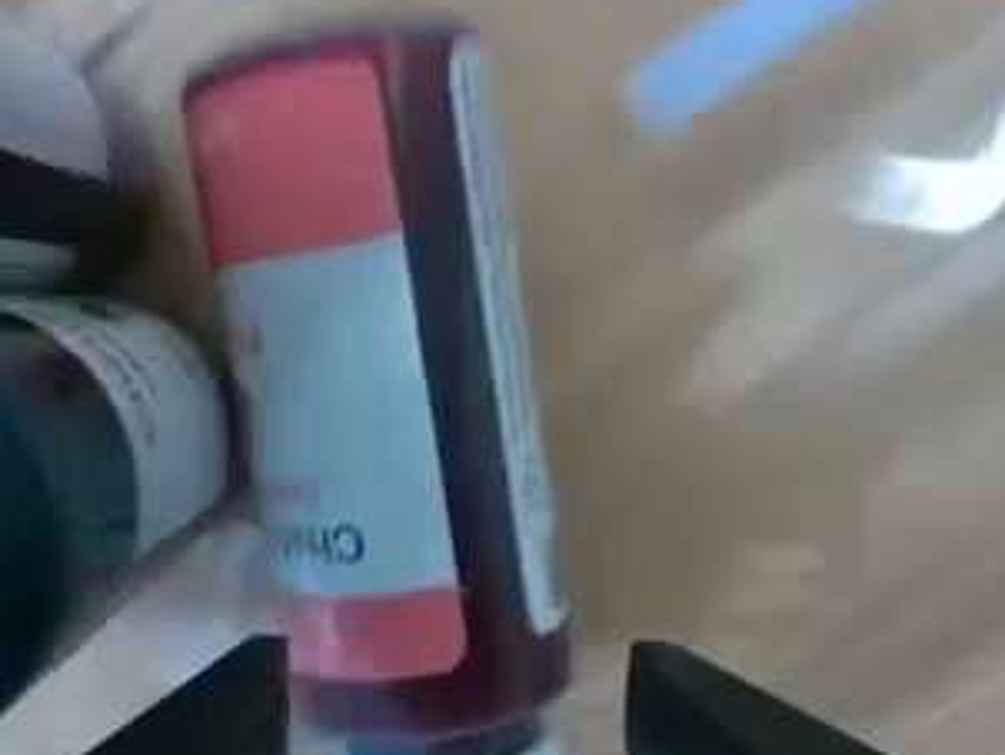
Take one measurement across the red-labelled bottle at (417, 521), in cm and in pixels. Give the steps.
True span ≈ 3.1 cm
Opposite edges: (270, 548), (552, 497)
Span in the image = sqrt((552 - 270)^2 + (548 - 497)^2) = 287 px
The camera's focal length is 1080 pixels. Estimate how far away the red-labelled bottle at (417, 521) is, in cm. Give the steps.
Distance = focal length * true span / span in the image = 1080 * 3.1 / 287 = 11.7 cm
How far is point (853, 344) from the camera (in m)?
0.14
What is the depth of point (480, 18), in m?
0.14
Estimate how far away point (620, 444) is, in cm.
14.5
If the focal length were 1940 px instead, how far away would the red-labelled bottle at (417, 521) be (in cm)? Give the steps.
Distance = focal length * true span / span in the image = 1940 * 3.1 / 287 = 21.0 cm
